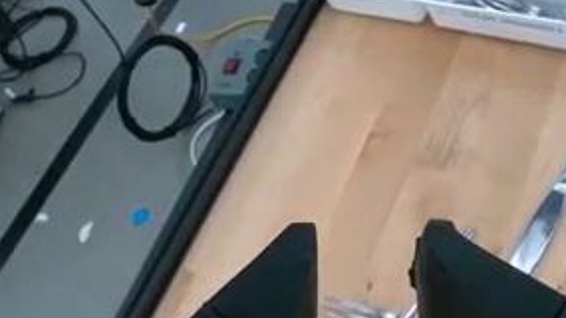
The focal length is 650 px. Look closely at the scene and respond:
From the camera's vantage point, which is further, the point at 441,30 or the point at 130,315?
the point at 441,30

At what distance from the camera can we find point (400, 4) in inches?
23.42

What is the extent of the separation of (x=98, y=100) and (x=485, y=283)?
2.03 metres

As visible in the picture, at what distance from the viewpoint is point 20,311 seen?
65.96 inches

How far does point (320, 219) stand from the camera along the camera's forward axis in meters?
0.54

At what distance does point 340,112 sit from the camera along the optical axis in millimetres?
595

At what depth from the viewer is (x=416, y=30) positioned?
2.018 ft

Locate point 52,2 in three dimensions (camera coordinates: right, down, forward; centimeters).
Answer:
(-84.8, -57.6, 239.0)

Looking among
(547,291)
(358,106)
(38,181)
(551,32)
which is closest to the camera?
(547,291)

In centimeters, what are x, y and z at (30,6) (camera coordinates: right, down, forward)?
(-94.4, -57.1, 243.1)

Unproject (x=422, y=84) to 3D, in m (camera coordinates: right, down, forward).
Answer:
(0.127, -0.068, 0.580)

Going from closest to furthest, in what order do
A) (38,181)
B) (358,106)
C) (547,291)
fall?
(547,291)
(358,106)
(38,181)

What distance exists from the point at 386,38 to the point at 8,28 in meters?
2.10

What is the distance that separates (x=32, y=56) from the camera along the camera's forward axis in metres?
2.24

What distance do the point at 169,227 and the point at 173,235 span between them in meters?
0.01

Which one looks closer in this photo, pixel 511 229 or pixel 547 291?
pixel 547 291

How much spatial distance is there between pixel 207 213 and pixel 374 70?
205 mm

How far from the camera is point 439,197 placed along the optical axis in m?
0.52

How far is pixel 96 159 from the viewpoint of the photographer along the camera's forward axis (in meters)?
1.88

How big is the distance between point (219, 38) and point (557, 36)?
153.4 cm

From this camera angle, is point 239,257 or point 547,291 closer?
point 547,291

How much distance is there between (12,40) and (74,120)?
1.821 ft

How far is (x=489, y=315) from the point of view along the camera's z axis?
0.07 metres
